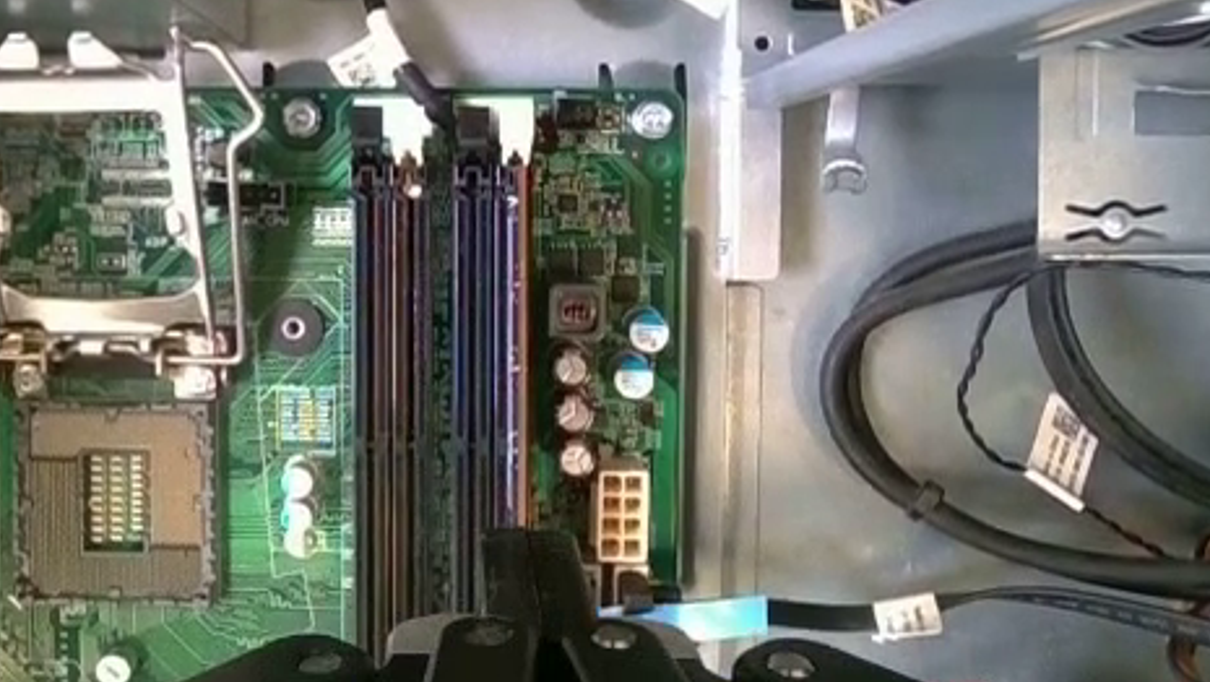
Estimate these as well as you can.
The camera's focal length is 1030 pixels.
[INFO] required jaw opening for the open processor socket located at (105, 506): 40 mm
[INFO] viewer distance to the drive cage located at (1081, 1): 96 mm
